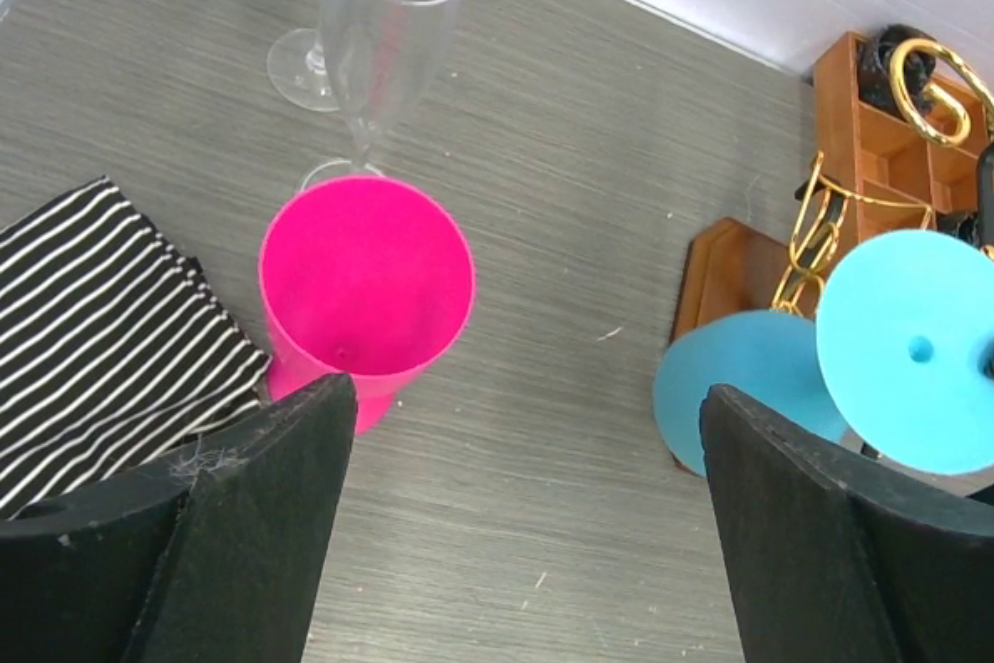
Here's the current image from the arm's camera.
### What lateral correction lines the TCP up with the striped cloth located at column 124, row 359 in centimeters? No need to be exact.
22 left

### How much does the wrist need to advance for the fingertips to be even with the striped cloth located at column 124, row 359 in centimeters? No need to be exact. Just the number.
12

